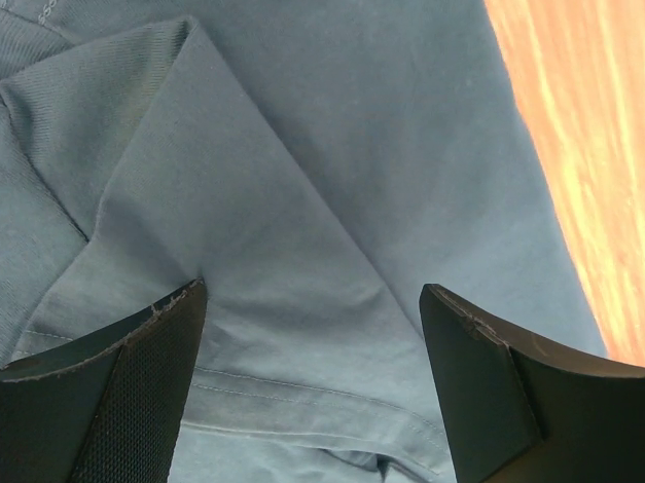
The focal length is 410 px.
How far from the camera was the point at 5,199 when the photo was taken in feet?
0.398

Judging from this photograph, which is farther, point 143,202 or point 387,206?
point 387,206

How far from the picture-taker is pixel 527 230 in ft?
0.643

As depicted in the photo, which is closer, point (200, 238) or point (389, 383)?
point (200, 238)

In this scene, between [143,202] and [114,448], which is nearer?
[114,448]

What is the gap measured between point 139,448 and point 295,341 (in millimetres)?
88

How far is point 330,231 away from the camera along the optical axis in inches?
6.36

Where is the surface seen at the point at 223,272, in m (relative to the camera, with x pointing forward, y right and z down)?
(0.152, -0.037, 0.012)

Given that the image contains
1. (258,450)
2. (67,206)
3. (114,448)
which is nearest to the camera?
(114,448)

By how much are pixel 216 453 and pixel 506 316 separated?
0.535 feet

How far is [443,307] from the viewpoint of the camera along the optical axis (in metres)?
0.126

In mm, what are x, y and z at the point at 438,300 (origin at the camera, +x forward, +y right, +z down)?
(132, 38, 19)

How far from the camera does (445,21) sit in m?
0.143

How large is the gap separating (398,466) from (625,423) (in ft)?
0.666

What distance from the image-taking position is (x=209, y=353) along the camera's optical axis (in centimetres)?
16.5

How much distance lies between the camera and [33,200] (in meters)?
0.124

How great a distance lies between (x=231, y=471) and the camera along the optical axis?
195mm

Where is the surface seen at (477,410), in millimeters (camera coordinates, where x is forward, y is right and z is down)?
(100, 39, 42)

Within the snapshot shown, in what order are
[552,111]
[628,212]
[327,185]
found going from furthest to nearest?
[628,212] > [552,111] > [327,185]

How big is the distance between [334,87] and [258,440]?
160 millimetres

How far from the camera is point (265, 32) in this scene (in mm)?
127

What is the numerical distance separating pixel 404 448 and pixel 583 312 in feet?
0.435

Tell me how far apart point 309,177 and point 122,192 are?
63mm
